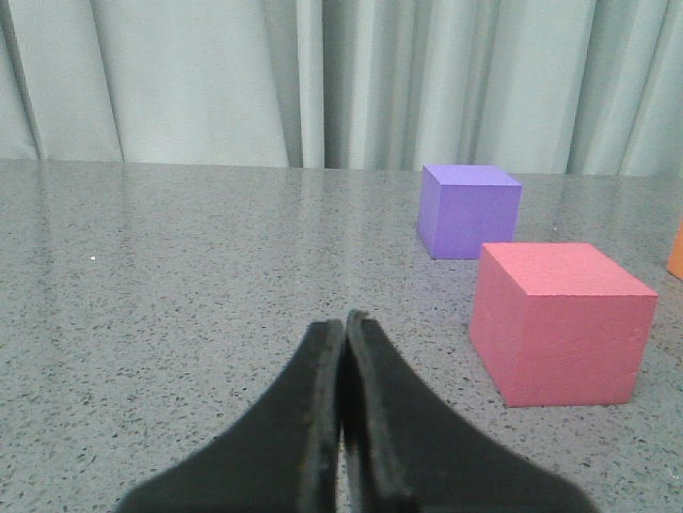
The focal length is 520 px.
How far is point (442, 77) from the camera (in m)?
0.63
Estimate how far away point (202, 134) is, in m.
0.63
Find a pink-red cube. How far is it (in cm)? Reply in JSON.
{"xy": [560, 337], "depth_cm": 23.4}
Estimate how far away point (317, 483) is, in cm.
6.3
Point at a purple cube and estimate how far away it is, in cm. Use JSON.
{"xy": [469, 210], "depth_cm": 38.8}
